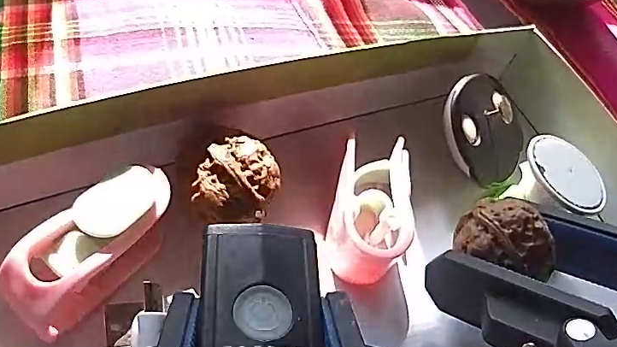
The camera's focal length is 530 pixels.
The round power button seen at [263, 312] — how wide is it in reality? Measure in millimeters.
About 13 mm, judging by the image.

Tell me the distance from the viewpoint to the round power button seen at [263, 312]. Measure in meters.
The camera is 0.110 m from the round power button seen at [263, 312].

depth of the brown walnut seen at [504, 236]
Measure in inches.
Maybe 5.1 in.

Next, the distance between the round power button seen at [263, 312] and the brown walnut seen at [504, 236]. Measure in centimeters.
Best guess: 6.8 cm.

